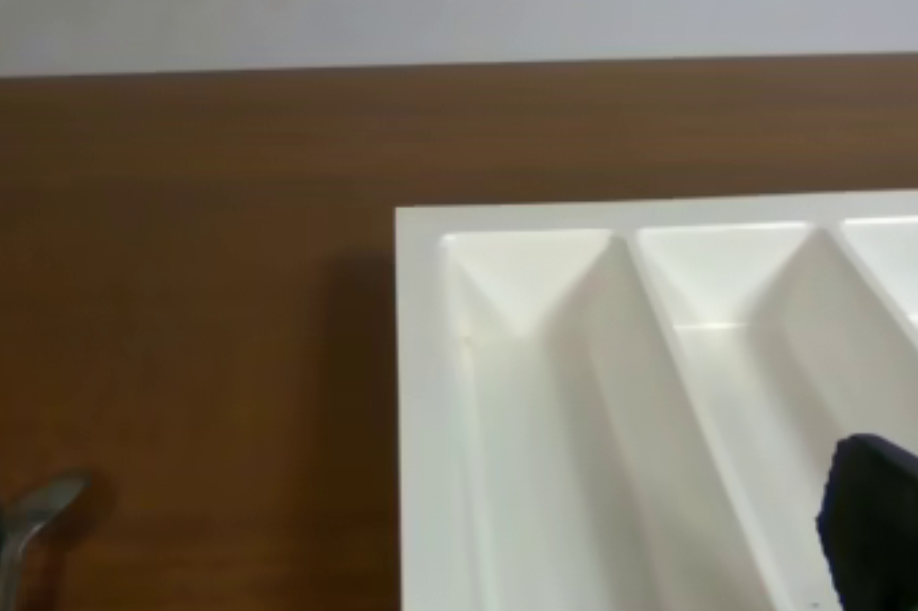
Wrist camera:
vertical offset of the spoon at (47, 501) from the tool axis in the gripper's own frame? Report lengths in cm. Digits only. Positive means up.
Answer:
-15.5
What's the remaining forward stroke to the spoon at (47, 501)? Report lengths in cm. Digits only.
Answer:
14.4
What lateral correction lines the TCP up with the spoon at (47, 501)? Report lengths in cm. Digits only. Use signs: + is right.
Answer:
-12.5
